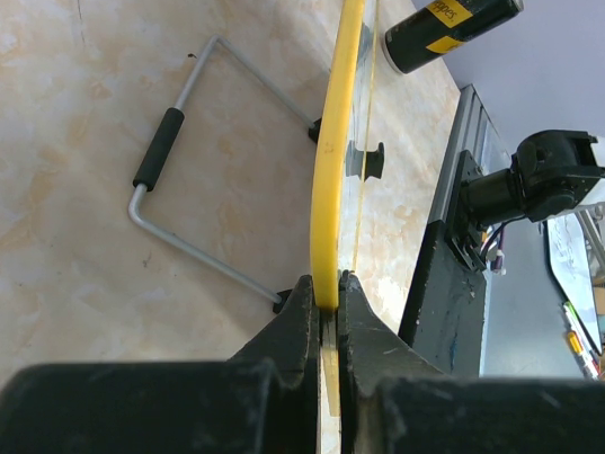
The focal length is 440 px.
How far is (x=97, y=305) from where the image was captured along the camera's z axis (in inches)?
7.62

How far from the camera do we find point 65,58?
215mm

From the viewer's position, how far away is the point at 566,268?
89.5 centimetres

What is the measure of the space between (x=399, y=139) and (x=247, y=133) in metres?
0.23

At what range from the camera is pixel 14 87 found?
0.636 ft

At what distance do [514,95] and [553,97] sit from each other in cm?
6.5

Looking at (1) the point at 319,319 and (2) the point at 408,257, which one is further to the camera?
(2) the point at 408,257

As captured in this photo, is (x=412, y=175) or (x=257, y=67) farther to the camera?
(x=412, y=175)

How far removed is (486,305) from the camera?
0.52 meters

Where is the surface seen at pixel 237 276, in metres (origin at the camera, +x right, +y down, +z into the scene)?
(-0.037, 0.028, 0.253)

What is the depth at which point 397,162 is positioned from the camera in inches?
18.06

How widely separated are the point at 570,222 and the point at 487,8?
852 millimetres

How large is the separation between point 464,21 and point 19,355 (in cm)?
47.5

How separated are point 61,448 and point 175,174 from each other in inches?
8.58

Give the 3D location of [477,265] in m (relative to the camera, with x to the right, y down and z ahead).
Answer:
(0.211, 0.046, 0.520)

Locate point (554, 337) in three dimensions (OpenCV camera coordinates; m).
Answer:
(0.425, 0.186, 0.711)

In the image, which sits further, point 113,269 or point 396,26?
point 396,26

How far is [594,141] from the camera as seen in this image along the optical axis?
1.530ft

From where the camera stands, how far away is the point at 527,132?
31.00 inches

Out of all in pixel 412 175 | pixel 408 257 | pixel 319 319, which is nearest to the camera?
pixel 319 319

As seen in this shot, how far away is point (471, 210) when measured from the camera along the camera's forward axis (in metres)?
0.53

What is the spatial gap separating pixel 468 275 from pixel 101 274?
1.364ft

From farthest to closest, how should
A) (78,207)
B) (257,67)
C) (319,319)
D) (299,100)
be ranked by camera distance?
(299,100) → (257,67) → (78,207) → (319,319)
